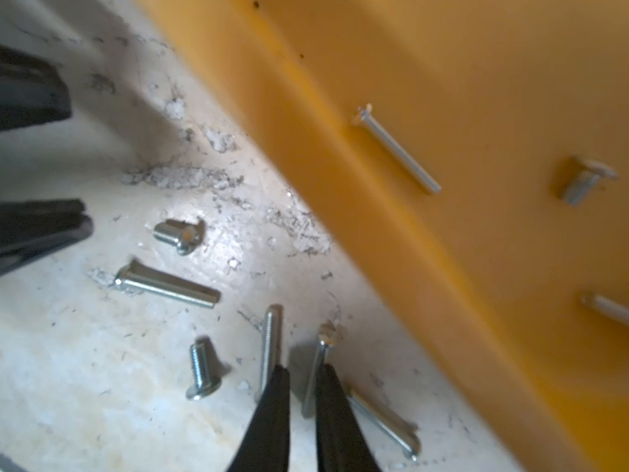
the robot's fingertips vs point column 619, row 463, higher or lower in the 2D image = higher
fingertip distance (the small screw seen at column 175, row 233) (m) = 0.060
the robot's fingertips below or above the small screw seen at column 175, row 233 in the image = below
